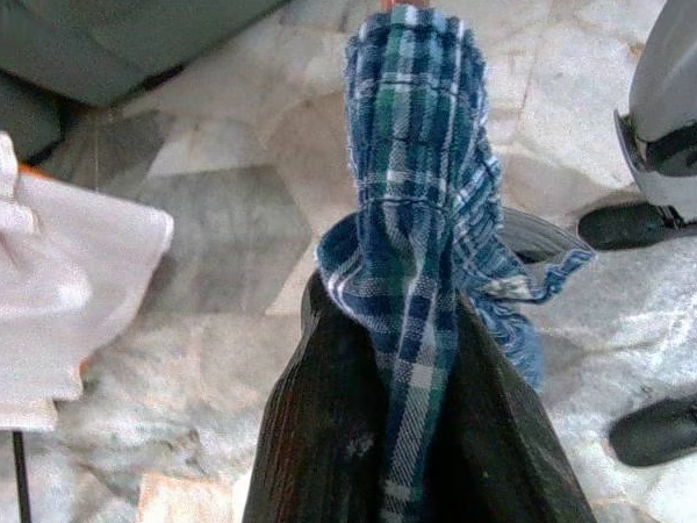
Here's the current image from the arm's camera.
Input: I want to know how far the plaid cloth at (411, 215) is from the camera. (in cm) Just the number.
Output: 6.6
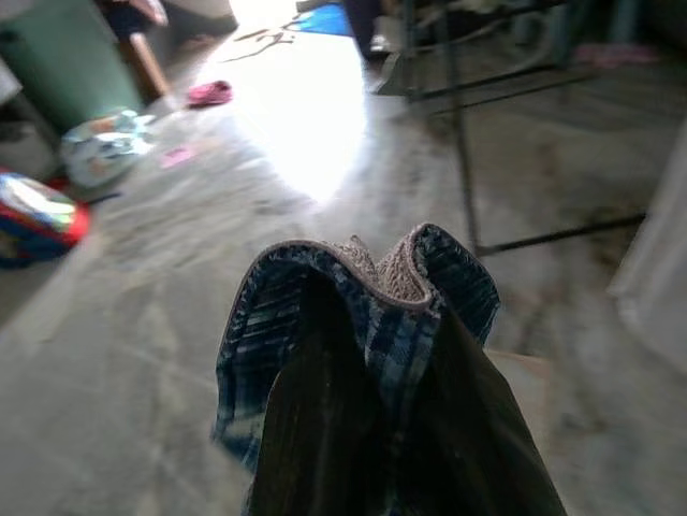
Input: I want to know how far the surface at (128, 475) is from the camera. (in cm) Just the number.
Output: 80.5
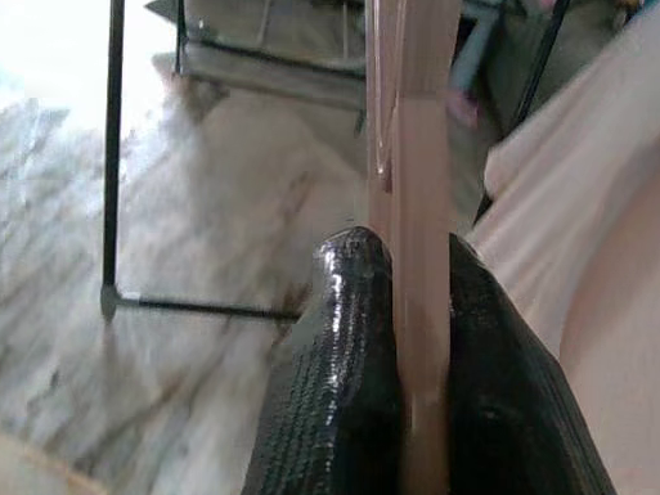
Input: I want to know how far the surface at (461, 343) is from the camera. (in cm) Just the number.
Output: 6.0
